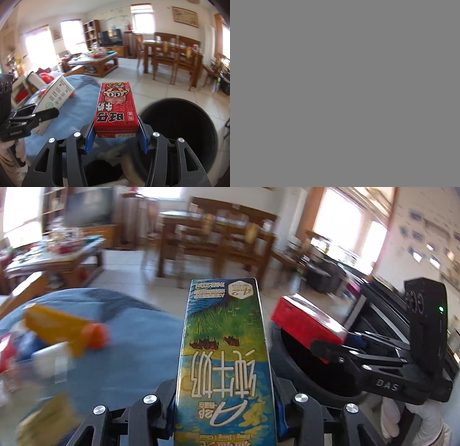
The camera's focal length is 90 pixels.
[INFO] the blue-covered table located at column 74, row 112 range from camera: 28 cm
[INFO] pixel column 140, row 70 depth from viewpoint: 220 cm
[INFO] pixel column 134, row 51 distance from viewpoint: 299 cm
